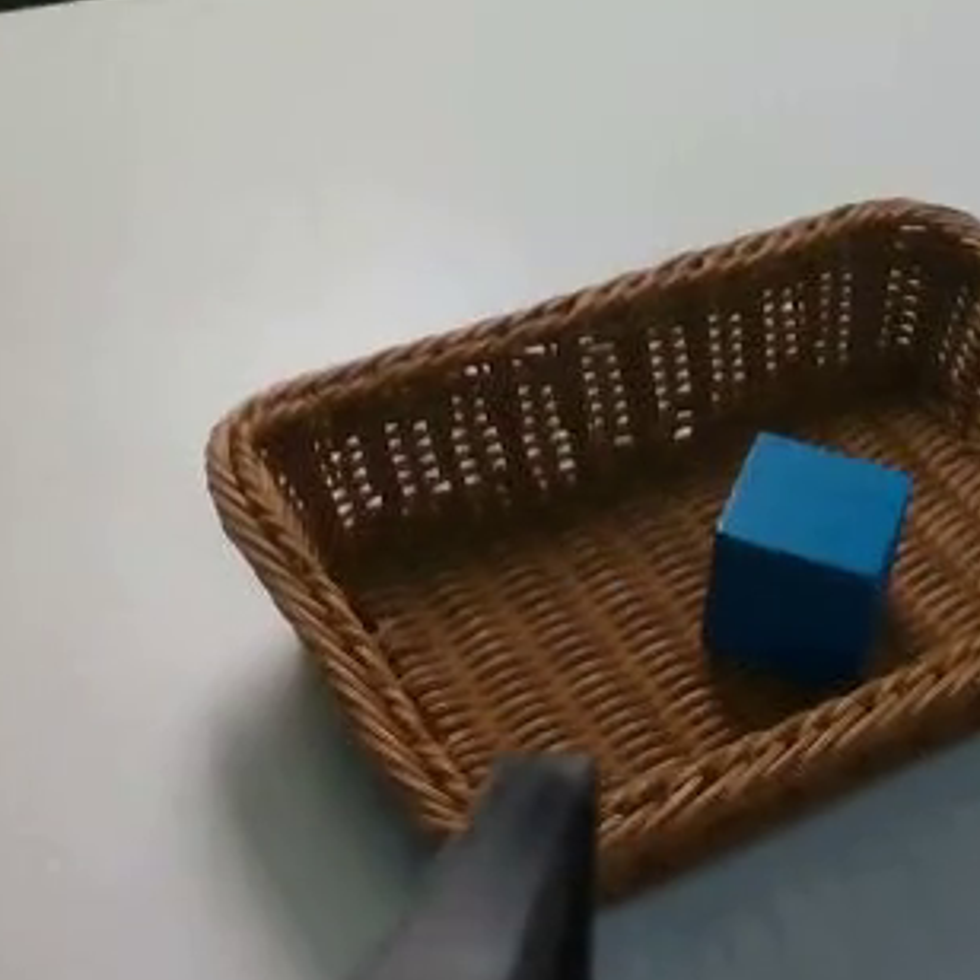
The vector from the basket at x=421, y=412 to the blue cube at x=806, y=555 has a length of 13.7 centimeters.
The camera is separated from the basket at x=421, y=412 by 61.7 centimeters.
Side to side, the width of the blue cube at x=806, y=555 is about 5.1 centimeters.
